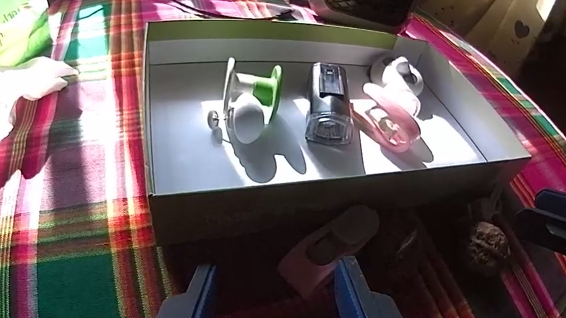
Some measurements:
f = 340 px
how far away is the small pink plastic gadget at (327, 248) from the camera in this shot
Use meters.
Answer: About 0.133 meters
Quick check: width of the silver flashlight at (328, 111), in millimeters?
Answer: About 23 millimeters
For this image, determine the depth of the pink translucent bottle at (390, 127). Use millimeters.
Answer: About 201 millimeters
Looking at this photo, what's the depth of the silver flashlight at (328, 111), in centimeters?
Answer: About 18.8 centimeters
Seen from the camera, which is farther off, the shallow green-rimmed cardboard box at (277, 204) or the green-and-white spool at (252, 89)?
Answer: The green-and-white spool
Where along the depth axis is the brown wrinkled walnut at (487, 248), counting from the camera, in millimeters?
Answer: About 147 millimeters
